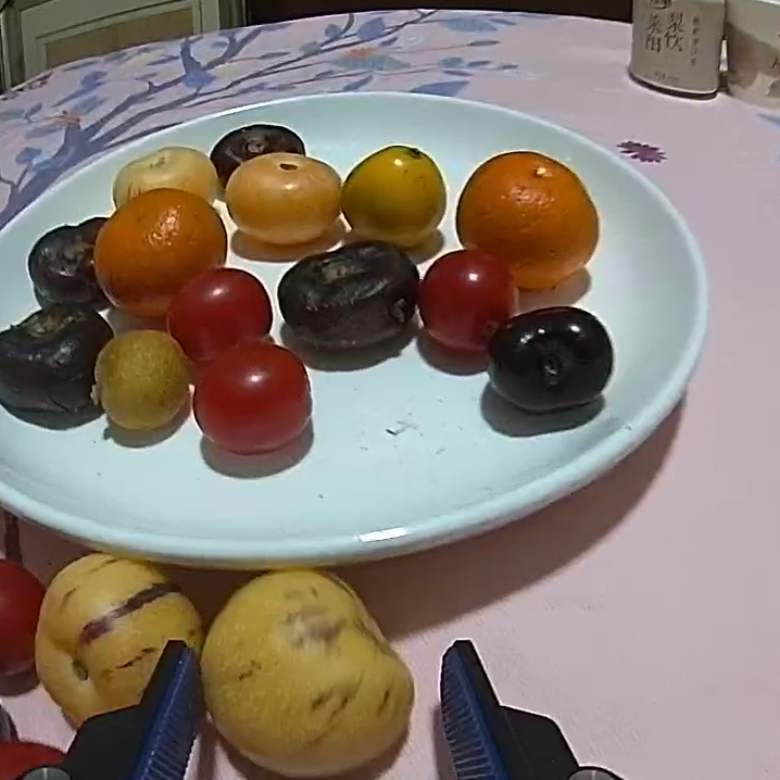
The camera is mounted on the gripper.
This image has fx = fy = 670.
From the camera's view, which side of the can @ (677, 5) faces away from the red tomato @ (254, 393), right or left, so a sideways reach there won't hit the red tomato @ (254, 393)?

Right

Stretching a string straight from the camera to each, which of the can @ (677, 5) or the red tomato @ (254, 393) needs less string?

The red tomato

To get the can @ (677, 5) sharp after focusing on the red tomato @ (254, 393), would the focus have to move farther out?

Yes

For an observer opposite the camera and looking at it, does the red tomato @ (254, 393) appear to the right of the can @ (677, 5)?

Yes

